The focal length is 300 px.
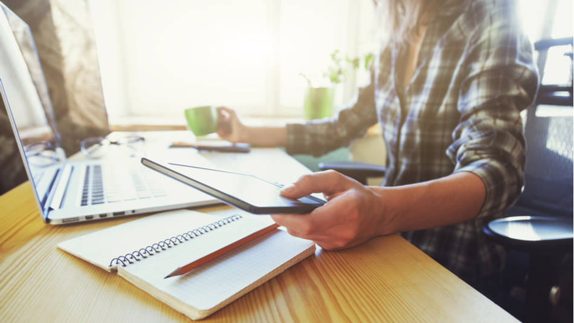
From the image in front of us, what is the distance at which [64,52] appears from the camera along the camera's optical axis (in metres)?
0.99

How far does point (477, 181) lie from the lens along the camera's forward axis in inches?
20.0

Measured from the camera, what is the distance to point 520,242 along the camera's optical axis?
48 centimetres

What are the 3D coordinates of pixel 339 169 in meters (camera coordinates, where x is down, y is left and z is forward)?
(0.02, -0.16, 0.92)

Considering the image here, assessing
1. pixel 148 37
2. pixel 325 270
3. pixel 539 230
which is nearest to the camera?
pixel 325 270

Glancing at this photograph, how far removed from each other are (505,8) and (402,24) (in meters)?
0.32

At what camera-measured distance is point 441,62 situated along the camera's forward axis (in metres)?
0.74

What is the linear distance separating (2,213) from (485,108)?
2.90 feet

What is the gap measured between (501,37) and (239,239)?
0.66 m

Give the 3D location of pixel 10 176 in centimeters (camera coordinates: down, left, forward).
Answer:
(3, 62, 68)

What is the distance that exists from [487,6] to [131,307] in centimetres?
84

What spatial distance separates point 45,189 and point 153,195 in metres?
0.18

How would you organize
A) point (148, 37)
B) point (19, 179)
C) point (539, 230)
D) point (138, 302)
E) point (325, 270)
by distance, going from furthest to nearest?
point (148, 37)
point (19, 179)
point (539, 230)
point (325, 270)
point (138, 302)

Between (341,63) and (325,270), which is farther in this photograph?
(341,63)

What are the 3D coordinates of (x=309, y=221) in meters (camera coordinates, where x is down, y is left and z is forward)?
(0.07, -0.03, 0.35)

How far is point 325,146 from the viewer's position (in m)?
1.12

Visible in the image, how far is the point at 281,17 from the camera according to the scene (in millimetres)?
1684

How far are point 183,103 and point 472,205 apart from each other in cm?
154

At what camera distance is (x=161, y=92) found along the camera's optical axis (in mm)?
1652

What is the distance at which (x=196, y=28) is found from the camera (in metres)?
1.60

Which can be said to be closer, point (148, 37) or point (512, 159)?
point (512, 159)

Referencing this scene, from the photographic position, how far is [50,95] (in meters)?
0.93

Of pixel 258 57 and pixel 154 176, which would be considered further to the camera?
pixel 258 57
